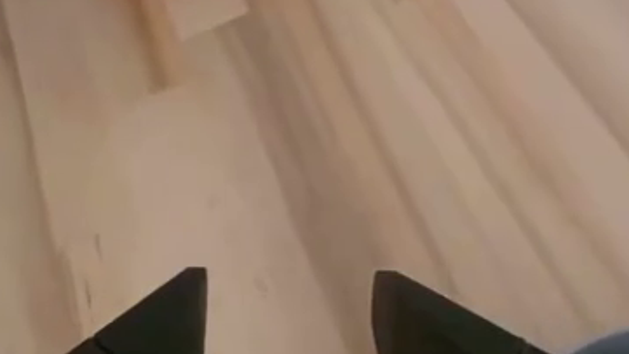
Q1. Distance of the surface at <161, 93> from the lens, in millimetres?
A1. ~296 mm.

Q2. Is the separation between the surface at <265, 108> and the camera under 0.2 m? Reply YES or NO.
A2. NO.

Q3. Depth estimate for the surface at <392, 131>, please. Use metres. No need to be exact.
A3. ~0.28 m.

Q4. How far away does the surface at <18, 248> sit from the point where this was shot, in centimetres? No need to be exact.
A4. ~27 cm.

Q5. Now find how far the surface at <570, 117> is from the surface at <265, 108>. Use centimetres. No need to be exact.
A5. ~14 cm.

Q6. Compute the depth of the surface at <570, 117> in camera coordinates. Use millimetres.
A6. ~273 mm.

